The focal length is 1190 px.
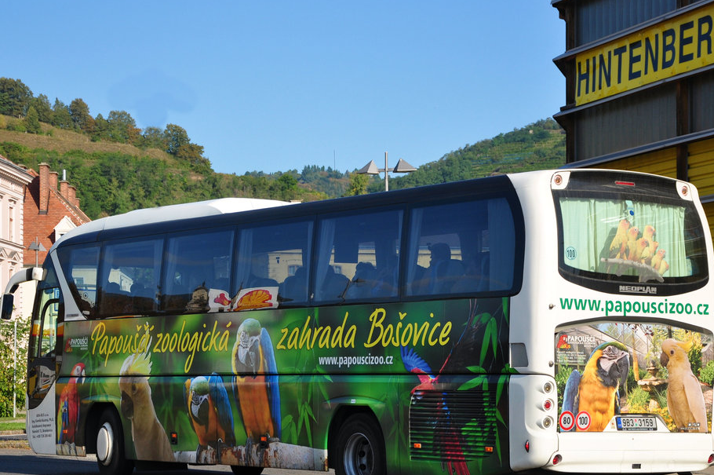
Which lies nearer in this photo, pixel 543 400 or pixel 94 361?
pixel 543 400

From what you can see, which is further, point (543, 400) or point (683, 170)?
point (683, 170)

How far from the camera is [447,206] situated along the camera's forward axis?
44.5ft

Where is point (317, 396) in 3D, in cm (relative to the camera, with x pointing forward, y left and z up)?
(1498, 50, -201)

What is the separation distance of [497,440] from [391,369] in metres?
1.90

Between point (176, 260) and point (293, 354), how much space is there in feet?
10.1

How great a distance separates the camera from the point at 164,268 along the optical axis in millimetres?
17715

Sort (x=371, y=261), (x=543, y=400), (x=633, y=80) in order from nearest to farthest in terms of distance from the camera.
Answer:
(x=543, y=400)
(x=371, y=261)
(x=633, y=80)

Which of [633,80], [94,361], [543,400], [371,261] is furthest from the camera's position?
[633,80]

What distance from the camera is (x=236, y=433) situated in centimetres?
1629

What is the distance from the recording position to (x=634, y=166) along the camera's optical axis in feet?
75.7

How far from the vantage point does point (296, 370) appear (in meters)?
15.3

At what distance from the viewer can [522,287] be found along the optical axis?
12.4 m

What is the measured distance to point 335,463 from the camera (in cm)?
1470

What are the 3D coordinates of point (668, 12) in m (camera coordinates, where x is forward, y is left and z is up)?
(22.00, -5.75, 4.16)

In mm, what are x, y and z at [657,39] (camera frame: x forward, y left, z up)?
(22195, -5616, 3689)

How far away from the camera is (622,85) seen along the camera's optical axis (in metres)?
23.1

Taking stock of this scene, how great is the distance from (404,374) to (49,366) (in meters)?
8.59

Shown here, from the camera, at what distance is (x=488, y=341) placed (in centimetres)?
1272

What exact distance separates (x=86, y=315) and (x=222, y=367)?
12.8ft

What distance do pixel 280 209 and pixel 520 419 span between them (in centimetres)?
519

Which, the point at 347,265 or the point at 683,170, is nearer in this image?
the point at 347,265

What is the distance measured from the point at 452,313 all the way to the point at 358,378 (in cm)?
182
